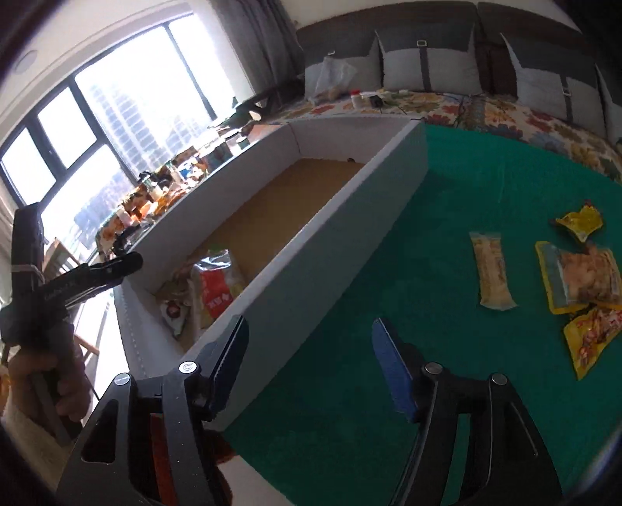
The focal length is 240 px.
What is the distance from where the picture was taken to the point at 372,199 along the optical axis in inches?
9.82

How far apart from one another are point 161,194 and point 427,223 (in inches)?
34.53

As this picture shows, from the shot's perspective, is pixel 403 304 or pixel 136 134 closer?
pixel 403 304

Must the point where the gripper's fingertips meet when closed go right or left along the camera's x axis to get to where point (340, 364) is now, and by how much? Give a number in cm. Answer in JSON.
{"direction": "right", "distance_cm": 3.1}

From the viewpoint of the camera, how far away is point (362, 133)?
386 mm

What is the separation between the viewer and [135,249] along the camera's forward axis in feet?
1.127

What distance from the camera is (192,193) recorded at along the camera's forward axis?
0.395 meters

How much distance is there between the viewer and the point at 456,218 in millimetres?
277

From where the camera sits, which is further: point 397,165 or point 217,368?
point 397,165

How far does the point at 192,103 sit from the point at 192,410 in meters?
3.029

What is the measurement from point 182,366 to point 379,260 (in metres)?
0.250

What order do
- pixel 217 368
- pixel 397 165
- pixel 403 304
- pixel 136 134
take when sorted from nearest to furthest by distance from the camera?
pixel 217 368 < pixel 403 304 < pixel 397 165 < pixel 136 134

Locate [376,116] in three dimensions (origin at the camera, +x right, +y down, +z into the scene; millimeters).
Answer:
(117, -241, 348)

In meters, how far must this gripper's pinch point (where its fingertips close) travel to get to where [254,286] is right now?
0.068

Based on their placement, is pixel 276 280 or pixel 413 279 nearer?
pixel 276 280

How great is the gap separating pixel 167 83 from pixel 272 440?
3.033 meters

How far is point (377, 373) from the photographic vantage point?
19.6 centimetres

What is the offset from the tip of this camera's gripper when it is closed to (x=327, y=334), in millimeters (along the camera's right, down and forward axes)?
(19, 44, 112)

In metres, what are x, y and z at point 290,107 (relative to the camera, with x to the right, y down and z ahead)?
(-0.112, -0.992, 1.368)

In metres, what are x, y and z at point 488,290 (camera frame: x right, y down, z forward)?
(0.191, 0.035, 0.199)

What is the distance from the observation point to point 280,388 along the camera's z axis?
0.709 feet

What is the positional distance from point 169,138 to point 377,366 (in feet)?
9.458

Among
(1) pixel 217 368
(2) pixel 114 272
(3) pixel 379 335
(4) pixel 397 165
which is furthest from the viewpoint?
(4) pixel 397 165

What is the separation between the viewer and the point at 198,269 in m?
0.291

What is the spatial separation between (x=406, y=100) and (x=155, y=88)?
2528 mm

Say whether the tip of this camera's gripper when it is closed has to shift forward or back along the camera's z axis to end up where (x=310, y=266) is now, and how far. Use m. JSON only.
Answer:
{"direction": "forward", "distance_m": 0.080}

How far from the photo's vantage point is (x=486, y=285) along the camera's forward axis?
0.204m
